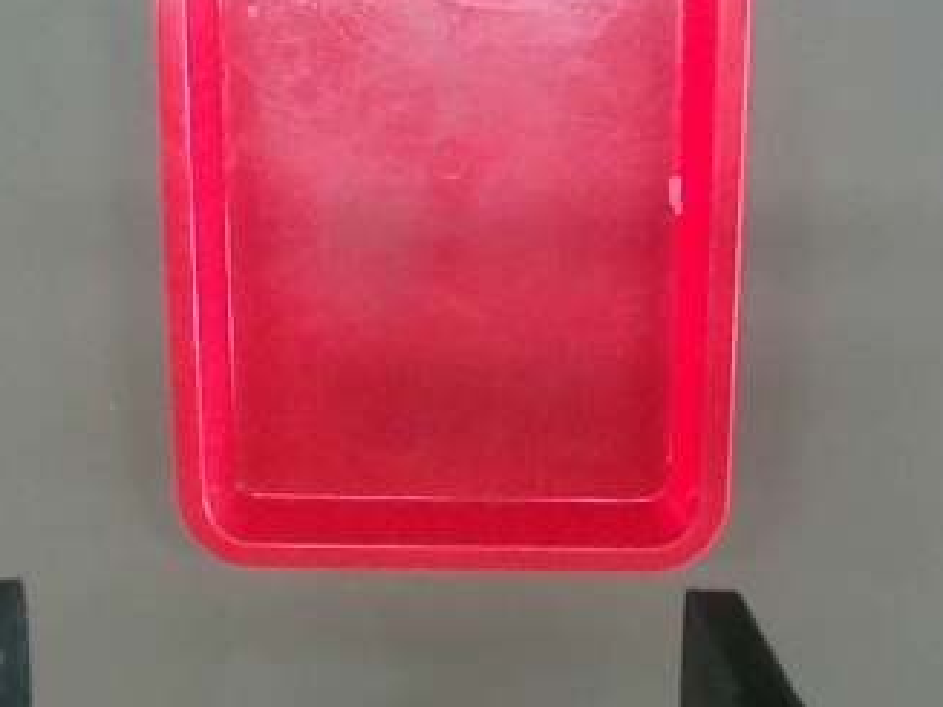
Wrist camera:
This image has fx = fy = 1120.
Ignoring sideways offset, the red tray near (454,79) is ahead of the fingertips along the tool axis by 37.7 centimetres.
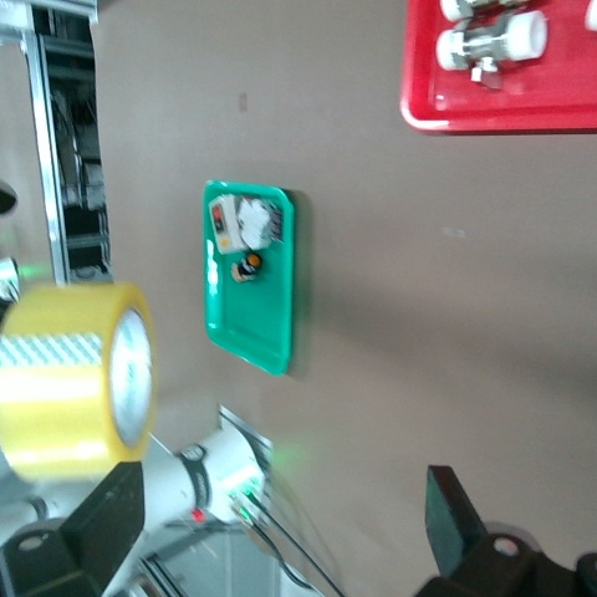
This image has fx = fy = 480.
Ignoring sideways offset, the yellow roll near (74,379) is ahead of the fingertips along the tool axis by 7.7 centimetres.
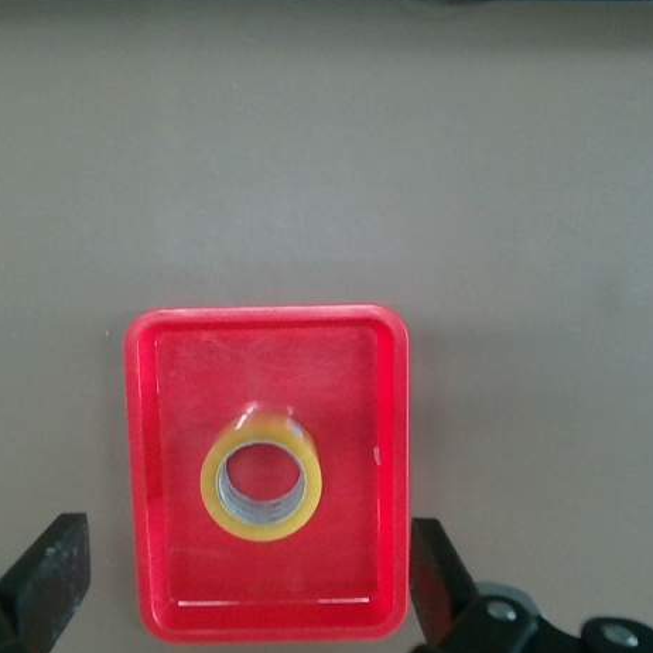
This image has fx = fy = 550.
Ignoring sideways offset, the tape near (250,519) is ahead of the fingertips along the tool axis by 33.2 centimetres.
